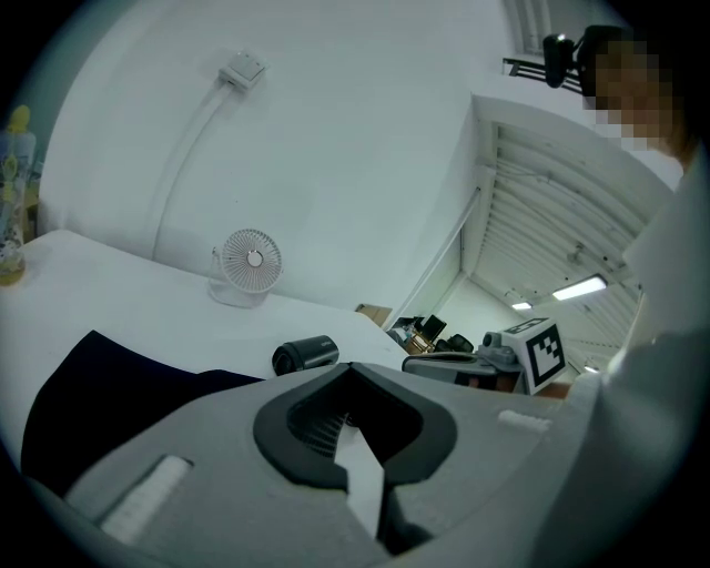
Of point (449,300) and point (378,374), the more distant from the viewpoint is point (449,300).
Between point (356,242) and point (271,214), the one that comes first in depth is point (271,214).
Along the camera's viewing axis, point (363,260) is 89.0 centimetres out.
The camera depth at point (366,270) is 96.3 centimetres.
In this image, the depth of point (271,271) is roughly 37.3 centimetres.
Point (356,242) and point (363,260) sit about 13.7 centimetres from each other.
The vector from point (271,271) to point (366,270) has a length of 65.3 centimetres.
